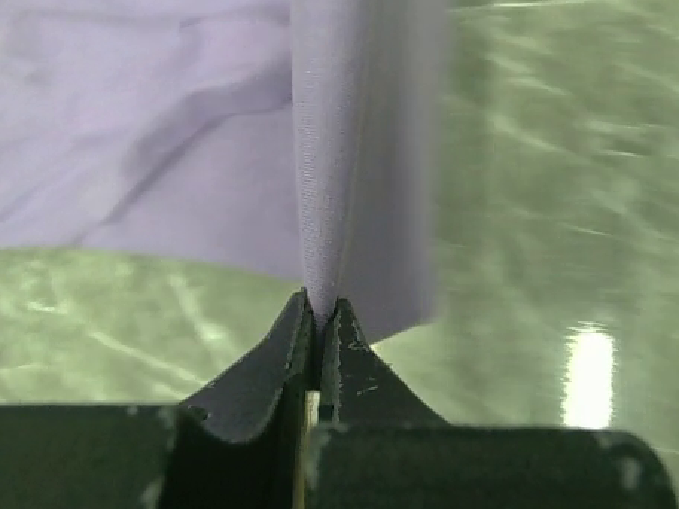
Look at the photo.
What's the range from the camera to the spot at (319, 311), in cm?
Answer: The spot at (319, 311) sits 13.2 cm from the camera.
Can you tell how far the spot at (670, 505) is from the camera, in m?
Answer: The range from the camera to the spot at (670, 505) is 0.032 m.
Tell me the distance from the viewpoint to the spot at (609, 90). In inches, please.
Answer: In camera coordinates, the spot at (609, 90) has a depth of 11.6 in.
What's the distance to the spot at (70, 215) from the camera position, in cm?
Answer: Measured from the camera, the spot at (70, 215) is 35.3 cm away.
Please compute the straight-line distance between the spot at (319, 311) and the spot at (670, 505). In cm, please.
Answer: Measured in 3D, the distance from the spot at (319, 311) to the spot at (670, 505) is 10.3 cm.
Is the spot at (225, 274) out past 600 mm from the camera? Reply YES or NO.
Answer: NO
